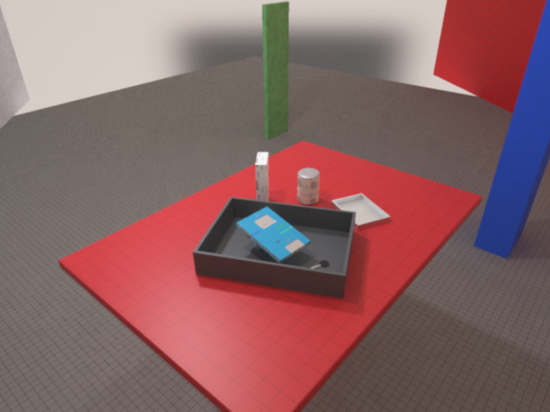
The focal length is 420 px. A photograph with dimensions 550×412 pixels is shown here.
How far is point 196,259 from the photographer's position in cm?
111.3

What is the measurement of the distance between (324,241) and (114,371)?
1.157 meters

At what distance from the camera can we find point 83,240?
260.4cm

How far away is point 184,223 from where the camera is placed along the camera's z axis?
1354 mm

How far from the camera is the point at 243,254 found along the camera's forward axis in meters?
1.209

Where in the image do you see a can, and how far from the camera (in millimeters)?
[308,186], 1404 millimeters

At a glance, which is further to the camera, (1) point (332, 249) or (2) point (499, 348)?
(2) point (499, 348)

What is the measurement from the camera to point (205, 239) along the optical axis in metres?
1.161

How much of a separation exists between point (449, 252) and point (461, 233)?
0.251 metres

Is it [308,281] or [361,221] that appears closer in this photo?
[308,281]

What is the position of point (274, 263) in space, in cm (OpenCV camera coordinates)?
(-0.1, 14.7, 105.9)

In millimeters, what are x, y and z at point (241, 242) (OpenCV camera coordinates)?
(-100, 110, 1259)

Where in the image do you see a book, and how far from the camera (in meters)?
[273,233], 1.179 meters

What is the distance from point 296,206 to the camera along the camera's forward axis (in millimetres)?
1297

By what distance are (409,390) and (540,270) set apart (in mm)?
1180

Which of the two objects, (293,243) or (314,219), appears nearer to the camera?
(293,243)

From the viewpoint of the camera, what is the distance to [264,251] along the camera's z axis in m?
1.219

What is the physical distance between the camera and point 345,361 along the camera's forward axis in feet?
5.985

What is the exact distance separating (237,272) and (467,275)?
167.0cm

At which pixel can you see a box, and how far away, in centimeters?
[262,176], 133.9 centimeters

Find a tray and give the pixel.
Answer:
(363, 209)
